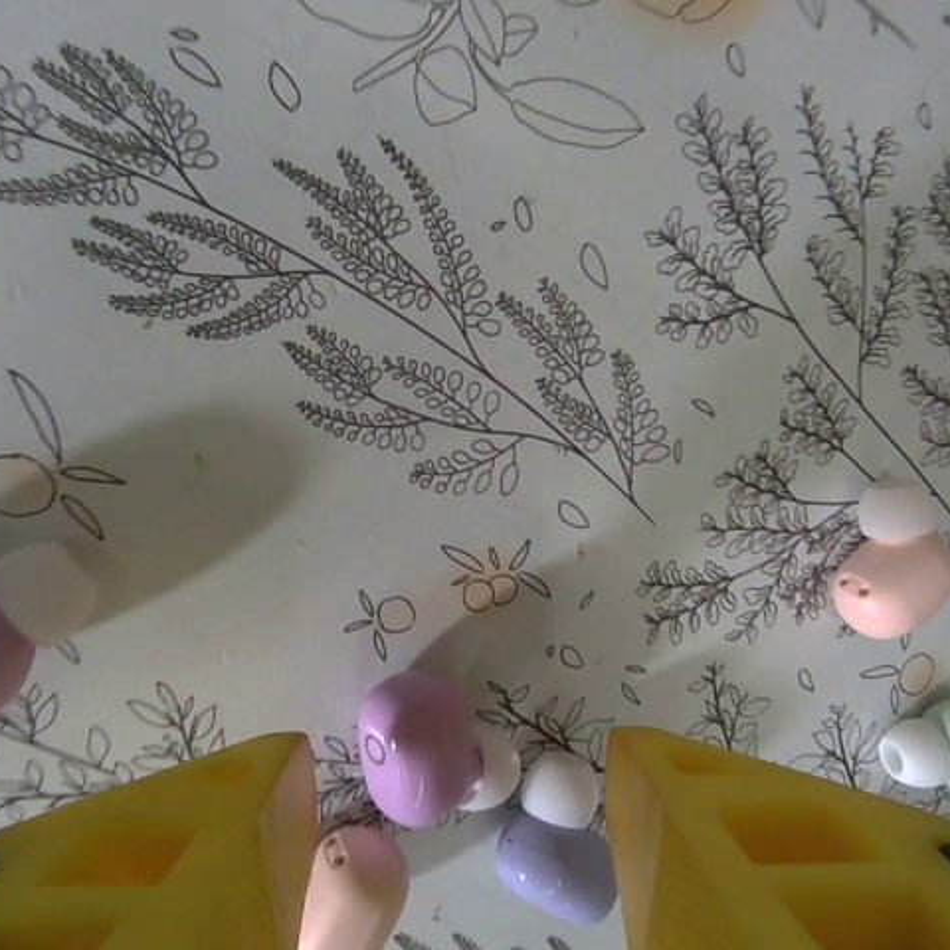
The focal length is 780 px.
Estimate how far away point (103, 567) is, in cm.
9.8
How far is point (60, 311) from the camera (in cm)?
9.1
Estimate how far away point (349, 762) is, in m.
0.115
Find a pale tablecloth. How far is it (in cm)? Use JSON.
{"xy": [408, 218], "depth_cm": 10.1}
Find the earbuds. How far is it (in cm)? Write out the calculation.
Position in the image: (418, 747)
Edges: (377, 804), (469, 715)
Apparent size = √((469 - 377)² + (804 - 715)²) = 128 px
Physical size ≈ 1.8 cm
Depth = focal length · physical size / apparent size = 780 · 1.8 / 128 = 11.0 cm
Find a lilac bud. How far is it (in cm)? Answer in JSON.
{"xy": [553, 865], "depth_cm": 11.9}
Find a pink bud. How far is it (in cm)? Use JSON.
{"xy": [351, 883], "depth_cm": 10.7}
